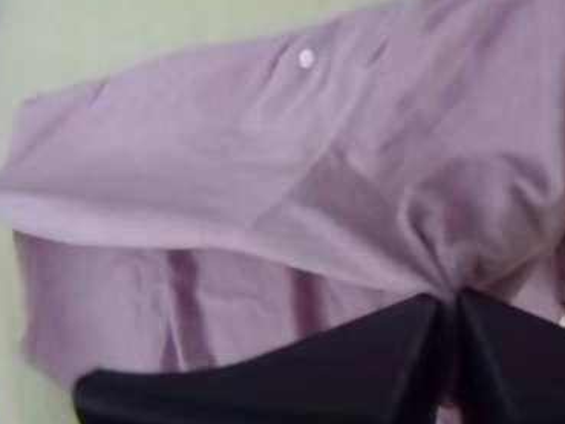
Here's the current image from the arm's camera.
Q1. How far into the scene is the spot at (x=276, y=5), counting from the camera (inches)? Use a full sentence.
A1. The distance between the lens and the spot at (x=276, y=5) is 10.5 inches.

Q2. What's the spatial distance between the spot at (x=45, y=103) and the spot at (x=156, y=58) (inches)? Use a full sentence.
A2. distance from the spot at (x=45, y=103) to the spot at (x=156, y=58) is roughly 7.1 inches

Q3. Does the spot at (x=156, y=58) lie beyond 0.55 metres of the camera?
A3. no

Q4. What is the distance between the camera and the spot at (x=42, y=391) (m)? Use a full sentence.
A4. Seen from the camera, the spot at (x=42, y=391) lies at a depth of 0.509 metres.

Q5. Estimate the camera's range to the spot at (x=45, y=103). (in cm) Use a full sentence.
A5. The distance from the camera to the spot at (x=45, y=103) is 45.1 centimetres.

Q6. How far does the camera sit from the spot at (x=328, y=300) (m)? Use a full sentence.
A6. In camera coordinates, the spot at (x=328, y=300) has a depth of 0.230 metres.

